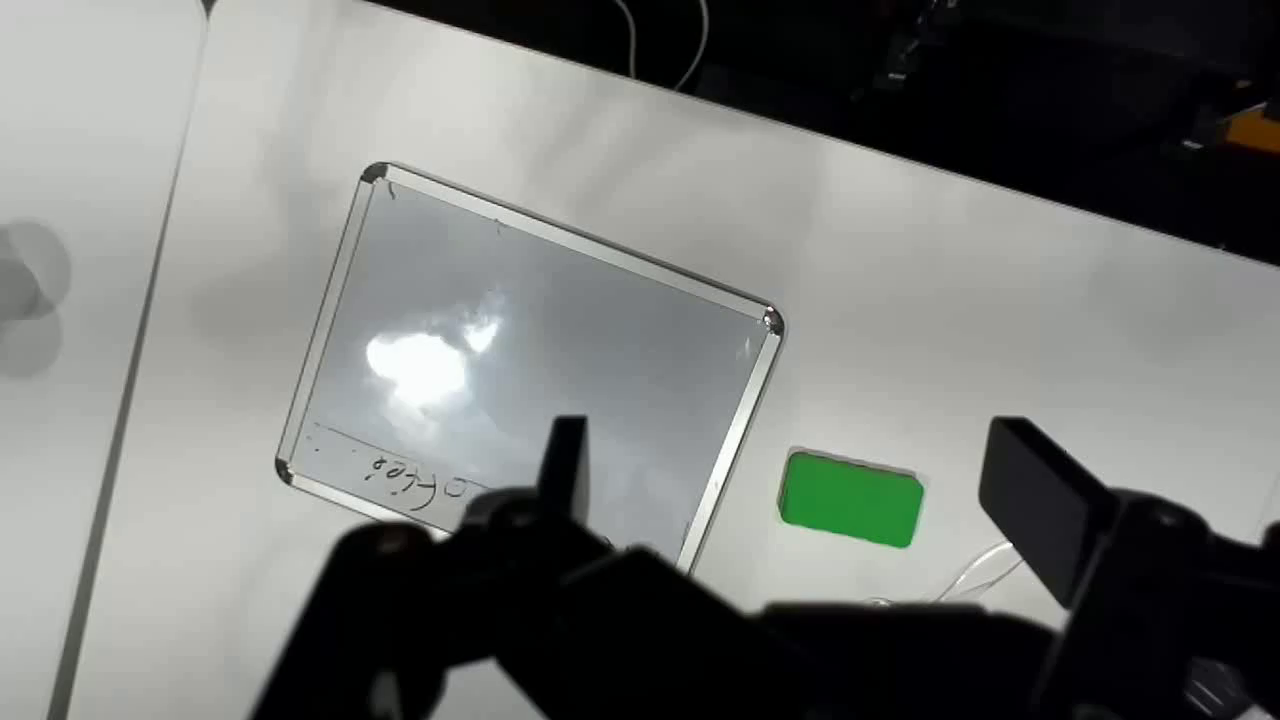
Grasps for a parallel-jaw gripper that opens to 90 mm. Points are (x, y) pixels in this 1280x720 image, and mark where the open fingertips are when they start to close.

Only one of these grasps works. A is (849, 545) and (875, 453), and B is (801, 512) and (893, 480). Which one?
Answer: A

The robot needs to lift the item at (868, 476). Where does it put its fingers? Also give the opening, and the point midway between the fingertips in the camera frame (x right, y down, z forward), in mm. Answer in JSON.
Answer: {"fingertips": [[835, 541], [858, 451]], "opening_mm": 76, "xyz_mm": [161, 107, 584]}

